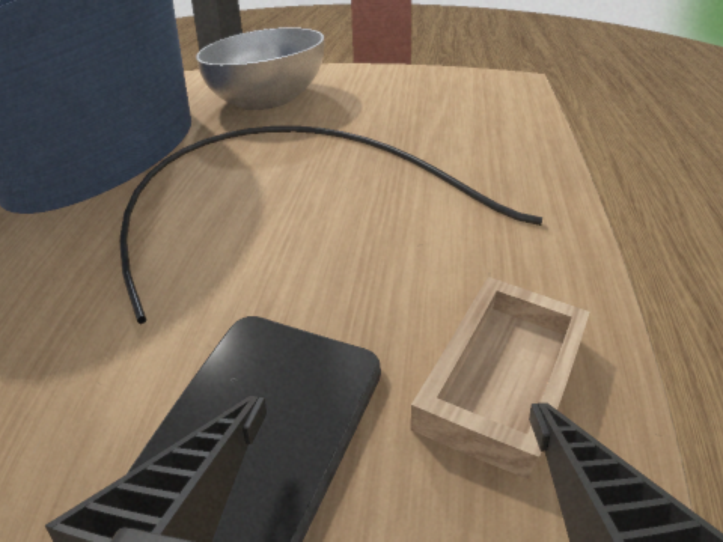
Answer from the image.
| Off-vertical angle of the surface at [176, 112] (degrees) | 2 degrees |
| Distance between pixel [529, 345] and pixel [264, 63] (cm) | 30 cm |
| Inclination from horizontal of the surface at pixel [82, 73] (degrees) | 89 degrees |
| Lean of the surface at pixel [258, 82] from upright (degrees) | 14 degrees |
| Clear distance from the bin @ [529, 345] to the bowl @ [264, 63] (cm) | 27 cm |
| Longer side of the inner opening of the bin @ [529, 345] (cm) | 6 cm |
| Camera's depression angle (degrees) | 42 degrees |
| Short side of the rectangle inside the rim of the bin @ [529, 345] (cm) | 4 cm |
